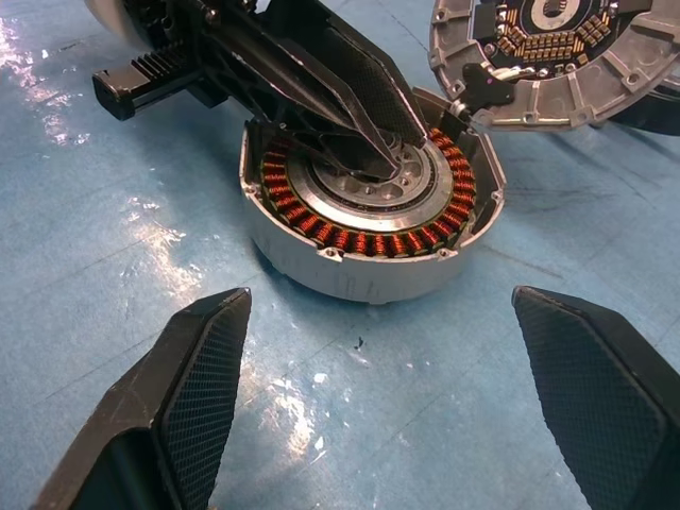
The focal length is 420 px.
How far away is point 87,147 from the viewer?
0.182 meters

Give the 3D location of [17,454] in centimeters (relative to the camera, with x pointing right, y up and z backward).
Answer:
(-9.0, -5.6, -11.7)

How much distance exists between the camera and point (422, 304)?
0.507 ft

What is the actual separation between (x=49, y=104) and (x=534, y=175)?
0.759 ft

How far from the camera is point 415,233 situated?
5.43 inches

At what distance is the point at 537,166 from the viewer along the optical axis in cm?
20.1

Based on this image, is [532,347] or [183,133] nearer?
[532,347]

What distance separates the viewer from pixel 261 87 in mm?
135

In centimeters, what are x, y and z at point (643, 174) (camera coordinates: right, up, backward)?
(15.2, 4.0, -20.4)

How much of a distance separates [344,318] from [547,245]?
0.094 metres

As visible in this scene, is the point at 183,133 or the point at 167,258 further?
the point at 183,133

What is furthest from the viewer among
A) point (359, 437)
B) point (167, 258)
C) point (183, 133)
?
point (183, 133)

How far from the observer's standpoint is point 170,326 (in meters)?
0.077

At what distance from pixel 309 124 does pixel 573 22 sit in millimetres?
102

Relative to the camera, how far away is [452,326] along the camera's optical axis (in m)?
0.150

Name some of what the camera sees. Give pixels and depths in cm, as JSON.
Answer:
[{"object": "motor housing", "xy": [372, 228], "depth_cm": 13.5}]

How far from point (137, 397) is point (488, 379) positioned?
11.5 centimetres

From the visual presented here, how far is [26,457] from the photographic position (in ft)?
0.382
